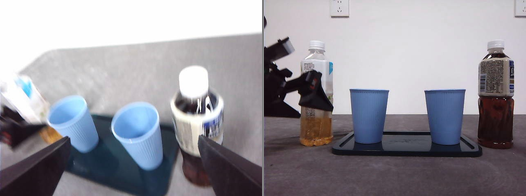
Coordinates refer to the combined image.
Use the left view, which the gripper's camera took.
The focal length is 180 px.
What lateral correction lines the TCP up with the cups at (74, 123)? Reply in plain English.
Lining my fingers up with the cups at (74, 123) takes a sideways move of 0.114 metres to the left.

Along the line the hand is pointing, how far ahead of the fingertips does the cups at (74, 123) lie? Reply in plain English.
To be level with the cups at (74, 123), the gripper must still advance 0.206 metres.

